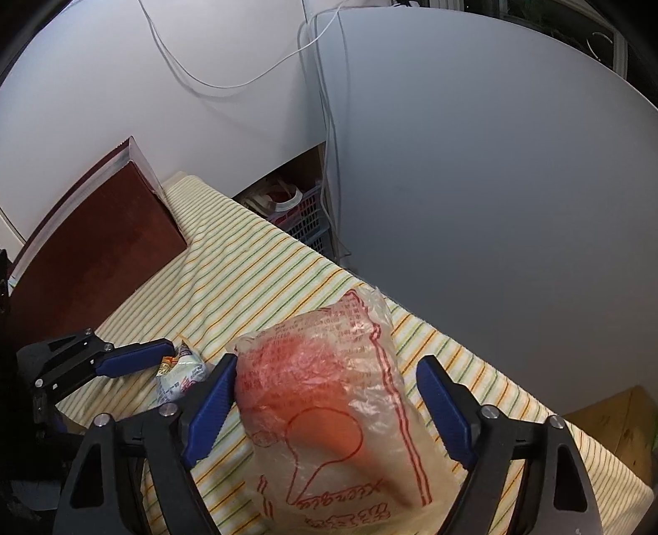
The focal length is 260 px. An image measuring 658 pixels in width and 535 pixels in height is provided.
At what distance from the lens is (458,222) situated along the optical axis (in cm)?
45.3

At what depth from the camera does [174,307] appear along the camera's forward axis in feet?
0.549

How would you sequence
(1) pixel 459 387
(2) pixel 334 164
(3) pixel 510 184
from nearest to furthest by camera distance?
1. (1) pixel 459 387
2. (3) pixel 510 184
3. (2) pixel 334 164

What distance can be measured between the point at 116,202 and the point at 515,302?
638 millimetres

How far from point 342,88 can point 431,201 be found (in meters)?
0.290

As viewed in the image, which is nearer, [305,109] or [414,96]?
[414,96]

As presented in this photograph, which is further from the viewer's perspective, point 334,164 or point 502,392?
point 334,164

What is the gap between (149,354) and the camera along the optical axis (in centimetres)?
12.6

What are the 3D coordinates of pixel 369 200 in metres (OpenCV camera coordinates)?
(0.098, -0.163, 0.607)

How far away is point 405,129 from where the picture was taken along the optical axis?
0.405 m

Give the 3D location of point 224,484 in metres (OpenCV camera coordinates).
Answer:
(-0.054, 0.110, 0.090)

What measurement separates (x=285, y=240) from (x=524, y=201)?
376 millimetres

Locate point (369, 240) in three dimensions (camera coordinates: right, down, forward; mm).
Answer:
(113, -74, 713)

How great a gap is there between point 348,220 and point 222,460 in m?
0.682

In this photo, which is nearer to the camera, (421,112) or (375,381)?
(375,381)

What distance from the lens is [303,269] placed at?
0.559 ft

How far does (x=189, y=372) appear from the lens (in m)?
0.110

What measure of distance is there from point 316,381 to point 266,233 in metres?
0.141

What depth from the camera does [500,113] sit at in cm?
26.1

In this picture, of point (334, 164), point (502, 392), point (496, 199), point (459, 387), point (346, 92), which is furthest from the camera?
point (334, 164)

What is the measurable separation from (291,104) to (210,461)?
0.554m

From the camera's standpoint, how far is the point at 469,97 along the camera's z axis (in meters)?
0.280

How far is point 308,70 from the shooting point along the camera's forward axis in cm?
41.3
